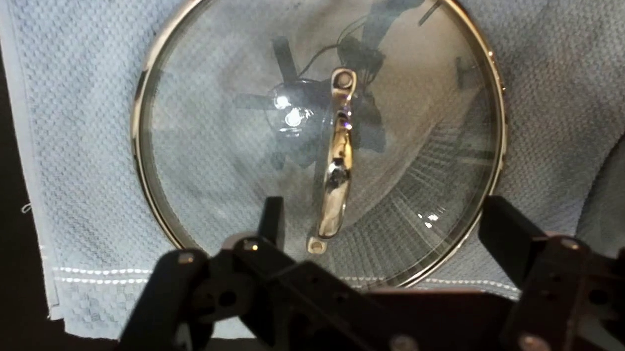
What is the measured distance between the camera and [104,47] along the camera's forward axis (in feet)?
0.74

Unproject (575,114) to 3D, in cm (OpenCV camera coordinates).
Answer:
(18.1, -4.2, 24.9)

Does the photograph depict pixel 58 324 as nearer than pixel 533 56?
No

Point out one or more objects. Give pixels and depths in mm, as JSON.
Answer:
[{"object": "lid", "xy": [418, 120], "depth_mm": 250}, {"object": "arched metal handle", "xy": [339, 180], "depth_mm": 189}]

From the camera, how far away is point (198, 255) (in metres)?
0.11

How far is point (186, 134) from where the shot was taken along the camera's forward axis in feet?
0.81

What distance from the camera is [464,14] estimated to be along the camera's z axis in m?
0.22

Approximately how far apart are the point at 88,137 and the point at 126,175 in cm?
3.4

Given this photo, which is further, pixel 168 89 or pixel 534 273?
pixel 168 89

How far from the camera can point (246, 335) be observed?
0.31 metres

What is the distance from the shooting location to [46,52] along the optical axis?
225 mm

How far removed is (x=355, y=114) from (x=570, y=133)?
153mm

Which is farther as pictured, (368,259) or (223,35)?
(368,259)

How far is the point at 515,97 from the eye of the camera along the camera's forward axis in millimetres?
246

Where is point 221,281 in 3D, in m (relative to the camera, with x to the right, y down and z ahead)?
(-0.028, 0.032, 0.112)

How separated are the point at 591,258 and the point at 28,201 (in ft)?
1.05

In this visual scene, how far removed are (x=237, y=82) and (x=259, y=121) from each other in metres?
0.03

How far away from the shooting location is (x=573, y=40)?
9.30 inches
